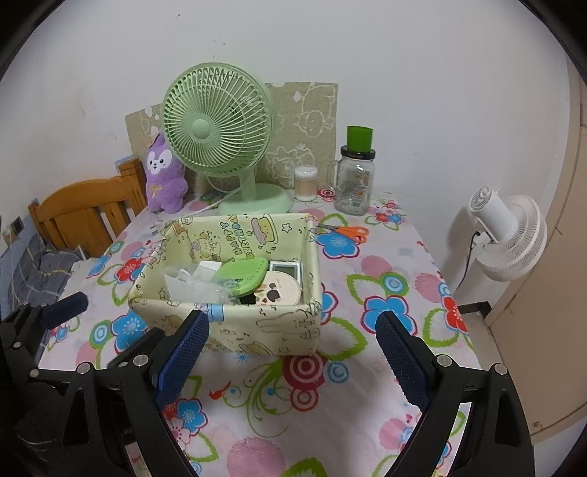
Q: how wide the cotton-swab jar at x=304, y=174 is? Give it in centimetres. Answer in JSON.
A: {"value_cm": 5.3}
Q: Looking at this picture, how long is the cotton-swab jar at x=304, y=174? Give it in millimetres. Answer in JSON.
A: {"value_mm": 85}
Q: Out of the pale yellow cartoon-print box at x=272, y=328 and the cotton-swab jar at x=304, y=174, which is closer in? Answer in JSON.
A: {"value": "pale yellow cartoon-print box"}
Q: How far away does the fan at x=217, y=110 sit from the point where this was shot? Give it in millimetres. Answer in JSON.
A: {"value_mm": 279}
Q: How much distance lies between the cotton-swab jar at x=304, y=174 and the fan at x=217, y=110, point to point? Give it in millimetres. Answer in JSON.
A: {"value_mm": 260}
